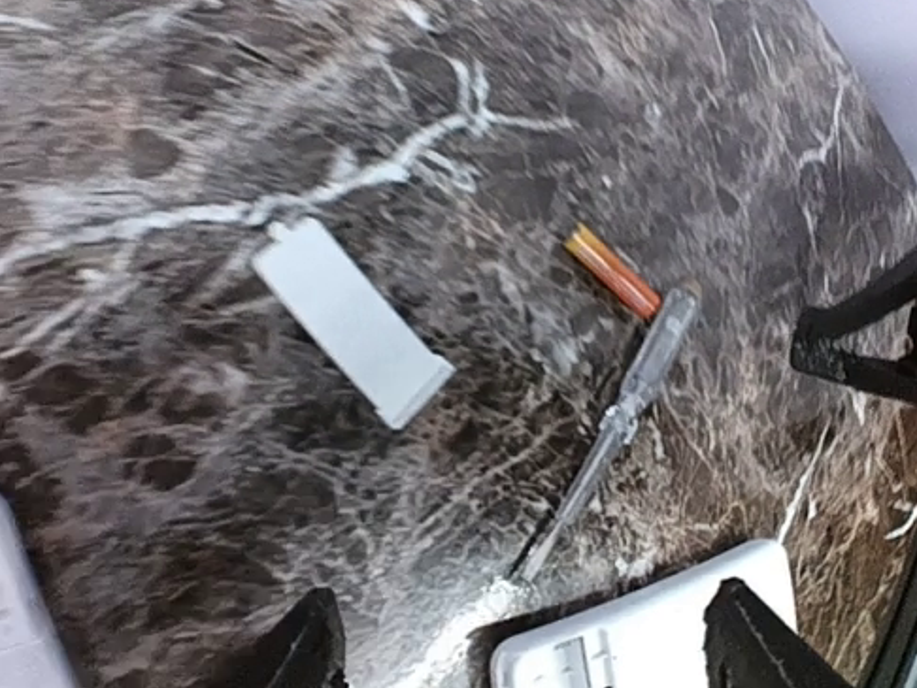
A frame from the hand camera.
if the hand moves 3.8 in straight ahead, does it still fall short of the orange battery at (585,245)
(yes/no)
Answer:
yes
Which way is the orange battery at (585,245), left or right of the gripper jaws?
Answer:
right
